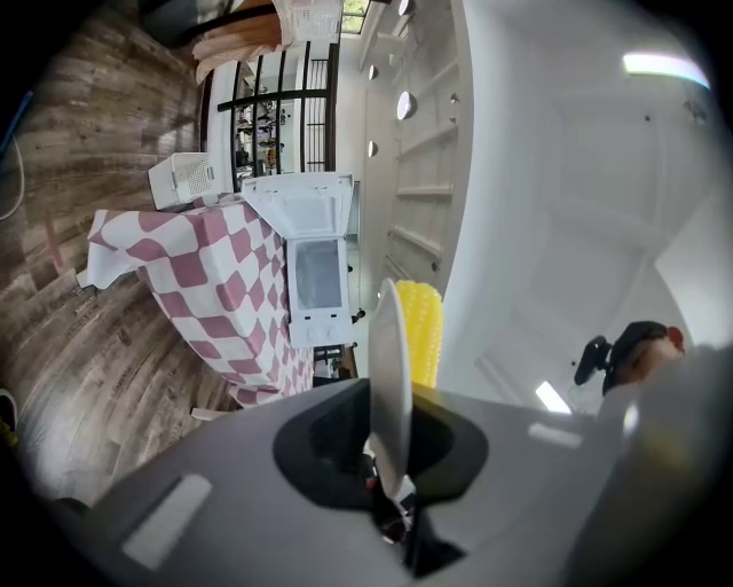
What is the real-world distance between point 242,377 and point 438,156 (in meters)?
4.74

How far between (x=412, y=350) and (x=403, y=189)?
5.74 metres

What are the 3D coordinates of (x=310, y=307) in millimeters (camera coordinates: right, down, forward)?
(-231, 60, 661)

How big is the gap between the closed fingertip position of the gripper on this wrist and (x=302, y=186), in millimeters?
375

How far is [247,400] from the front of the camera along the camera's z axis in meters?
0.47

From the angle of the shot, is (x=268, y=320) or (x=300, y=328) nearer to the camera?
(x=268, y=320)

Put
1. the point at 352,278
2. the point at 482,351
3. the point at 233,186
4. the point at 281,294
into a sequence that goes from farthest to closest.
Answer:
the point at 352,278, the point at 482,351, the point at 233,186, the point at 281,294

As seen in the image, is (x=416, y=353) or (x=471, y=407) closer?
(x=471, y=407)

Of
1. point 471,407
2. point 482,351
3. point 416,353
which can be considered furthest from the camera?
point 482,351

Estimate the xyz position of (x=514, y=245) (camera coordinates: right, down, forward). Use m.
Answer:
(1.843, -0.592, 1.758)

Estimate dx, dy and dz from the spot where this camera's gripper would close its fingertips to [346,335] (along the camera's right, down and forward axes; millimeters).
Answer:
(-96, 113, 543)

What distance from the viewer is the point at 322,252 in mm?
679

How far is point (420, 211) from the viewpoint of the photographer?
4.35m

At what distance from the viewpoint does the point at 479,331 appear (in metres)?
2.50

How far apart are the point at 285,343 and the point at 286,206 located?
463 mm

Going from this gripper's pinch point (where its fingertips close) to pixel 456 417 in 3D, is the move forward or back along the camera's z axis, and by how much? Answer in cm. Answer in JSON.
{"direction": "back", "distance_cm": 5.5}

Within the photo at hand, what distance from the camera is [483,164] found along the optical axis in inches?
47.08

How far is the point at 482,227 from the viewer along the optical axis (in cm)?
154.2

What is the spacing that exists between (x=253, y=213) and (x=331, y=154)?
1078mm

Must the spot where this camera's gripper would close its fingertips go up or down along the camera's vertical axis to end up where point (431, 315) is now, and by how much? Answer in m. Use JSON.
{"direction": "up", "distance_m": 0.036}

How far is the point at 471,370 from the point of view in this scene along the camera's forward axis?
10.281 ft

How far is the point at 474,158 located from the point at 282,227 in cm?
169.3

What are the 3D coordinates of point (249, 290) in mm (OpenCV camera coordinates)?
(-283, -5, 359)

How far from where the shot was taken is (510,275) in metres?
2.00

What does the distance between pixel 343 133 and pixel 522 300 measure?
588.7 centimetres

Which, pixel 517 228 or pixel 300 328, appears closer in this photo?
pixel 300 328

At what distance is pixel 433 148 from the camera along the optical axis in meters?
3.18
